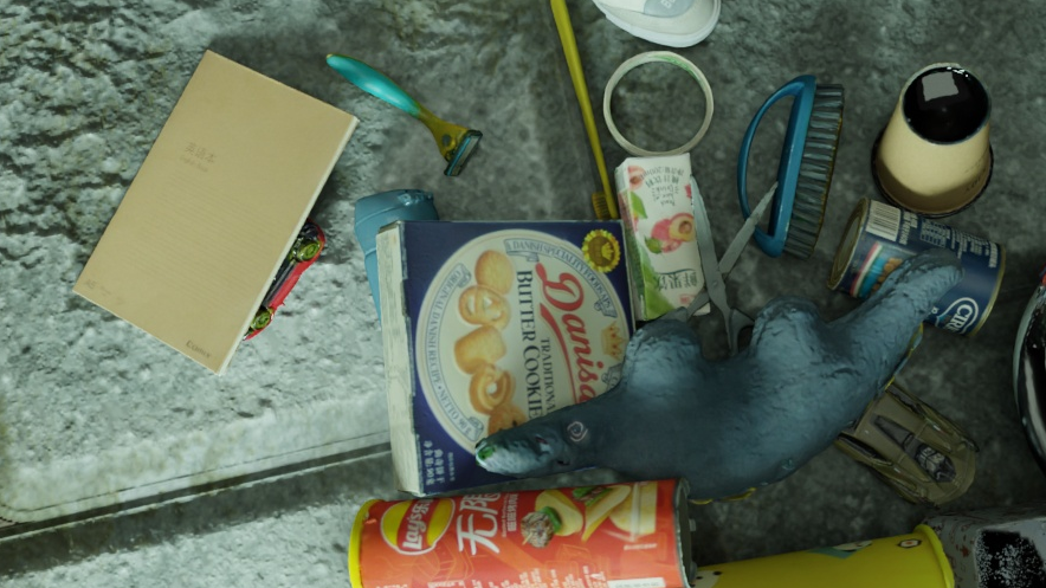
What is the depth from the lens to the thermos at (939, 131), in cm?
79.6
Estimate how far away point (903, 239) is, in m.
0.775
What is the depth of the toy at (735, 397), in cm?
75.3
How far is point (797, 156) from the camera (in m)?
0.799
